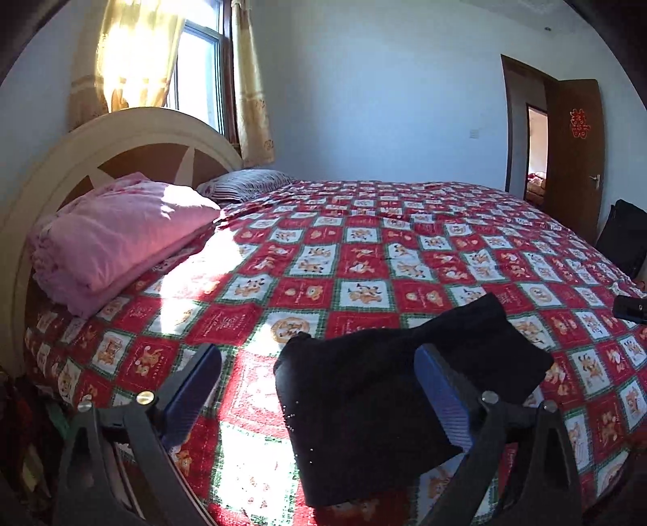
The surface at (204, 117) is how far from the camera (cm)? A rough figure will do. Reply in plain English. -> In camera coordinates, the surface at (204, 117) has a depth of 139 centimetres.
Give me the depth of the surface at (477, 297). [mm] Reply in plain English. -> Along the camera's viewing axis, the surface at (477, 297) is 358 millimetres out.
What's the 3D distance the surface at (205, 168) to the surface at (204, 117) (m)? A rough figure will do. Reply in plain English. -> Going straight from the surface at (205, 168) to the surface at (204, 117) covers 0.57 metres.
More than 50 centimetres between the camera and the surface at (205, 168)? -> yes
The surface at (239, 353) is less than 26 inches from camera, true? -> yes
